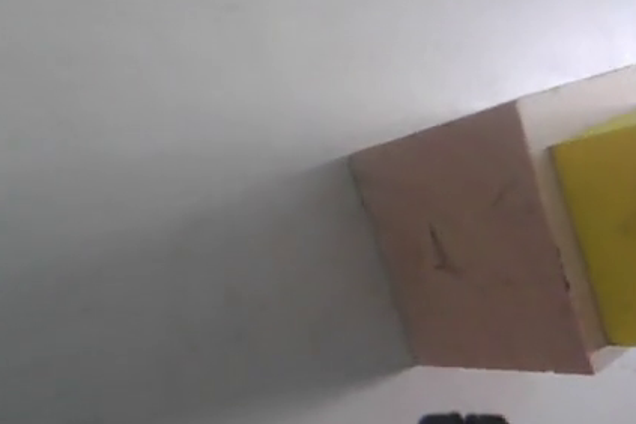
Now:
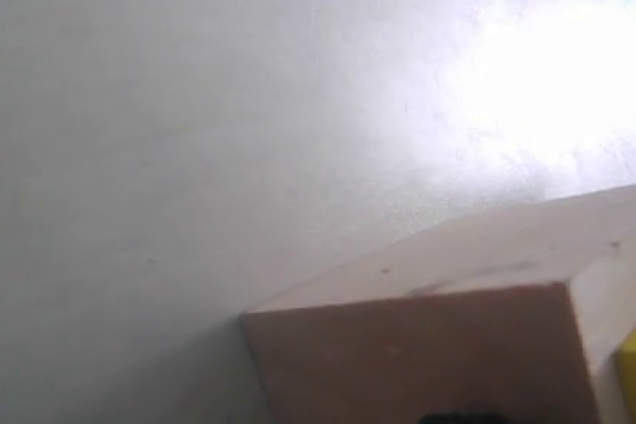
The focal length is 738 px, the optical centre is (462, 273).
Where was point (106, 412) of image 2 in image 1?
[270, 189]
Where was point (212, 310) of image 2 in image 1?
[334, 151]
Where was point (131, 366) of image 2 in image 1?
[286, 168]
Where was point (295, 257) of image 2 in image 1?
[387, 134]
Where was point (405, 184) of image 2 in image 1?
[468, 107]
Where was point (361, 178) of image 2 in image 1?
[437, 96]
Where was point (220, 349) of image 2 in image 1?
[336, 175]
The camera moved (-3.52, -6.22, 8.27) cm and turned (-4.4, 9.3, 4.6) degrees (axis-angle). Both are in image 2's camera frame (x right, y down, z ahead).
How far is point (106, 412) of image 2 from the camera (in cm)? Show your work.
In image 1: (270, 189)
Lens distortion: small
With the camera's turn undone = (270, 189) rotated by (4.4, -9.3, -4.6) degrees = (123, 146)
Parallax in y = 146 - 412 = -266 px
Pixels from centre = 146 - 273 = -127 px
Depth = (focal length * move down - pixels from centre * move ahead) / parallax = (738 * (-6.22) - (-127) * 8.27) / (-266) = (-4590.36 - (-1050.29)) / (-266) = -3540.07 / (-266) = 13.3 cm
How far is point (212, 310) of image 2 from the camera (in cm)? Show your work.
In image 1: (334, 151)
Lens distortion: small
With the camera's turn undone = (334, 151) rotated by (4.4, -9.3, -4.6) degrees = (190, 101)
Parallax in y = 101 - 310 = -209 px
Pixels from centre = 101 - 273 = -172 px
Depth = (focal length * move down - pixels from centre * move ahead) / parallax = (738 * (-6.22) - (-172) * 8.27) / (-209) = (-4590.36 - (-1422.44)) / (-209) = -3167.92 / (-209) = 15.2 cm
